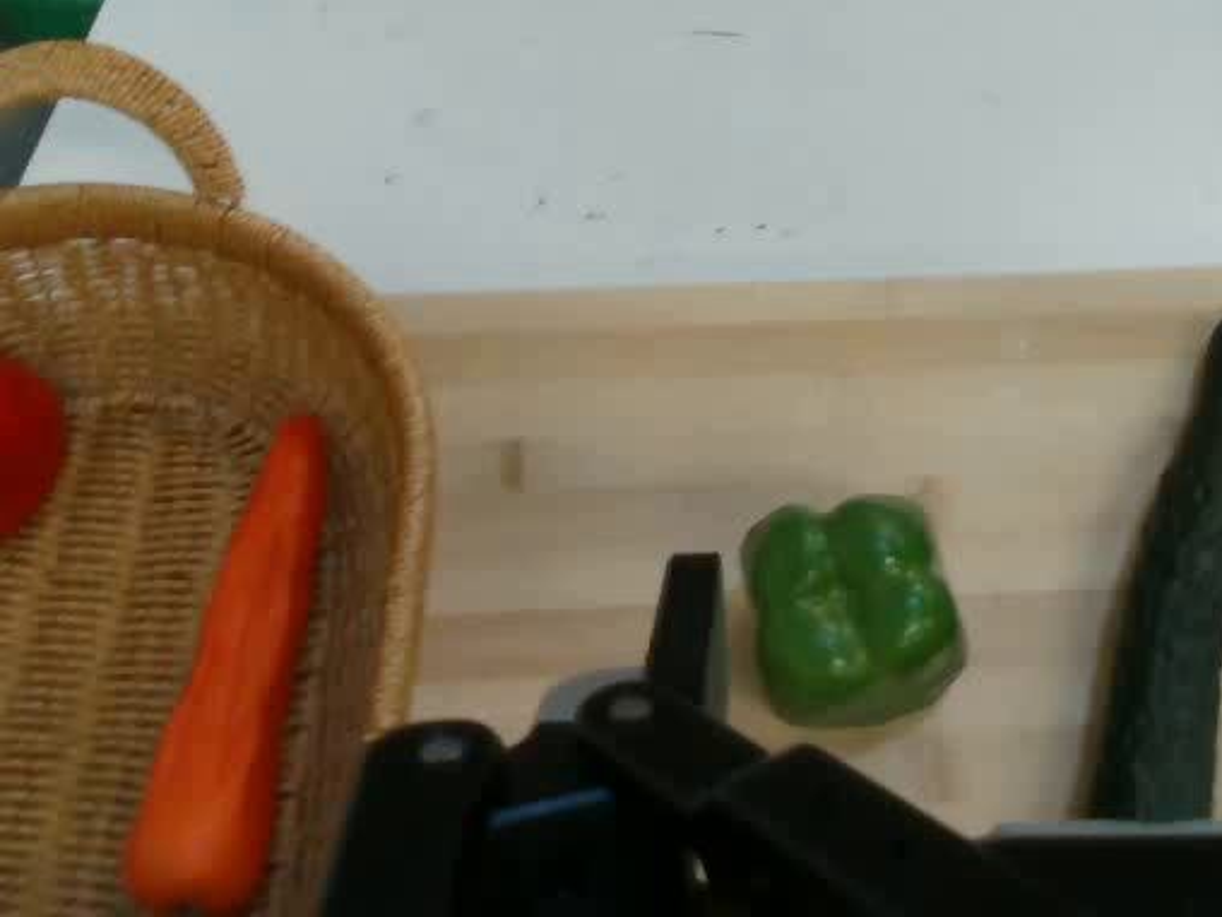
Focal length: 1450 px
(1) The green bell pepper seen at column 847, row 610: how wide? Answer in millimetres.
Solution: Around 57 mm, I'd say.
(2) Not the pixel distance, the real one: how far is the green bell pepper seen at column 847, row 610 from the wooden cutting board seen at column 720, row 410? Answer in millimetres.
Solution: Roughly 136 mm in a straight line.
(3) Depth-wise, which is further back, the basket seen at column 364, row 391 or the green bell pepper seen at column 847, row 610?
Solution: The farther one is the basket.
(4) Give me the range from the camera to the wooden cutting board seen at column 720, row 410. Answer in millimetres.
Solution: Its depth is about 534 mm.
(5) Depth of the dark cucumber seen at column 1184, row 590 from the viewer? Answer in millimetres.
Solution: 476 mm.
